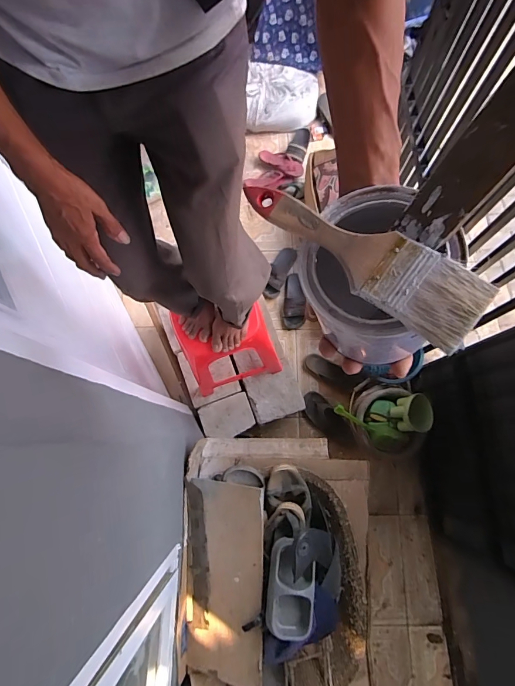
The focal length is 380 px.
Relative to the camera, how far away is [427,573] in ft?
4.922

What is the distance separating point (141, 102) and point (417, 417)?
1.250 meters

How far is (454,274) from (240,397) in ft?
4.292

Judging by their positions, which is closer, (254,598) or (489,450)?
(254,598)

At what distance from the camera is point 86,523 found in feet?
1.620

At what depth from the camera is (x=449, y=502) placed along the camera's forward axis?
4.604 feet

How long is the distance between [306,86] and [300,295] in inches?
45.26

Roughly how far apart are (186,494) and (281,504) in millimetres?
260

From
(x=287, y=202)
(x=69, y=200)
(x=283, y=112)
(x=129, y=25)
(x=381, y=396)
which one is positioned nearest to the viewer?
(x=287, y=202)

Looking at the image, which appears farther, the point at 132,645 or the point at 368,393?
the point at 368,393

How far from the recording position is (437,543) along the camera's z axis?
1.486m

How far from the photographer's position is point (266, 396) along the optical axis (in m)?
1.473

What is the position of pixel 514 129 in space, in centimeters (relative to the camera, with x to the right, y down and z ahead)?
(12.5, -10.3, 18.5)

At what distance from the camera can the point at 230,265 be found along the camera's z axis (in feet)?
1.986

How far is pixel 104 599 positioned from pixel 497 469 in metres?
1.100

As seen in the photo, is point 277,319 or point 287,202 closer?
point 287,202

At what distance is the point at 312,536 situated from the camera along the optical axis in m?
0.940

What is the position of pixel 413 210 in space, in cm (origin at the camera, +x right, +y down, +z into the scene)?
(10.1, -8.5, 24.5)

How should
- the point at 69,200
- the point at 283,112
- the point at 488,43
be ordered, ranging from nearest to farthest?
the point at 69,200 < the point at 488,43 < the point at 283,112

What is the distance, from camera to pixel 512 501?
1.069m

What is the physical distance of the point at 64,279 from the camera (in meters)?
1.015

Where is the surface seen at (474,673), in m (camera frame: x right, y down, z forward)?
(0.790, 1.202, 1.386)

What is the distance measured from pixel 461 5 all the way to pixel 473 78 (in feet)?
0.713
